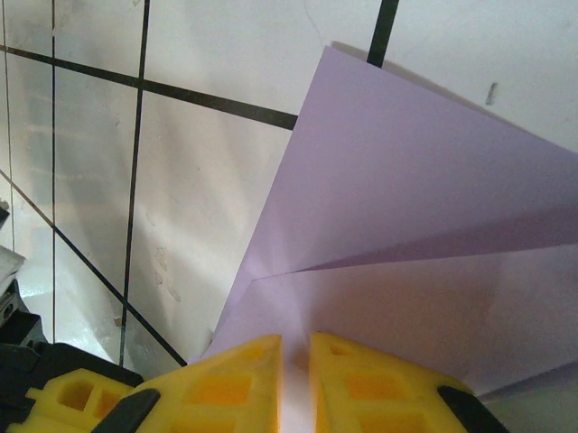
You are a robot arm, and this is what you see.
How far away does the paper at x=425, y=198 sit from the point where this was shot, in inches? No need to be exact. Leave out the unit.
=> 3
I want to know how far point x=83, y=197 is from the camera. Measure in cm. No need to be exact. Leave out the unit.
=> 19
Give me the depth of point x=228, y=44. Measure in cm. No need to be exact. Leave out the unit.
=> 10
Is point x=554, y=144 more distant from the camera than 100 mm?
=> No.
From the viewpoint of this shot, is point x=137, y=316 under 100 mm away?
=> No.
